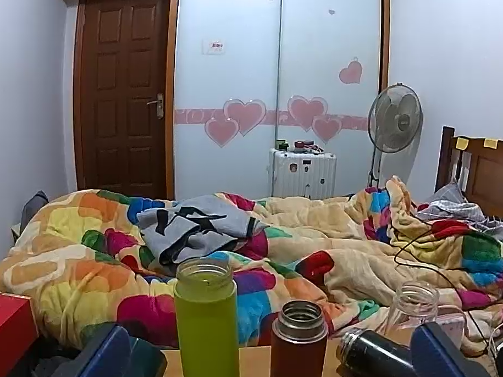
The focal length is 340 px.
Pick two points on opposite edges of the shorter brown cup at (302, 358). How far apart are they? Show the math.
Actual span ~ 5.8 cm
Opposite edges: (270, 357), (324, 360)
Span in pixels = sqrt((324 - 270)**2 + (360 - 357)**2) = 54 px
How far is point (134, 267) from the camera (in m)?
0.90
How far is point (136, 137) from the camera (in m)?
2.62
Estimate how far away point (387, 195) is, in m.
1.14
